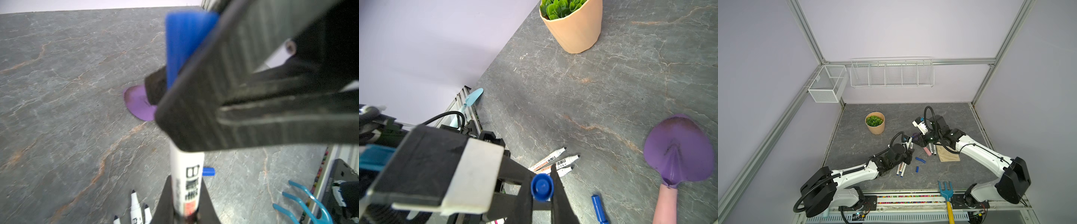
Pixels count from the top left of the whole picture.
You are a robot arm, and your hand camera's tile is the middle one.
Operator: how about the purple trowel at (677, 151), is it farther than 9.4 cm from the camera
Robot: Yes
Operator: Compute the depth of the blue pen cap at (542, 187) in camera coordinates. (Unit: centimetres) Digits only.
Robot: 6.9
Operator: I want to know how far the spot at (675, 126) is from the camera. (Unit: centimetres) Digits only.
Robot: 20.0
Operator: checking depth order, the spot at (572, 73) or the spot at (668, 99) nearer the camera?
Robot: spot at (668, 99)
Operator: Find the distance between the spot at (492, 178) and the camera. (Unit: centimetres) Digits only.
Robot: 6.5
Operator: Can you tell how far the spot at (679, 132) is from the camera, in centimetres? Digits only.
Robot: 19.2
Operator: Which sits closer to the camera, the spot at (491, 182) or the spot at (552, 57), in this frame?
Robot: spot at (491, 182)
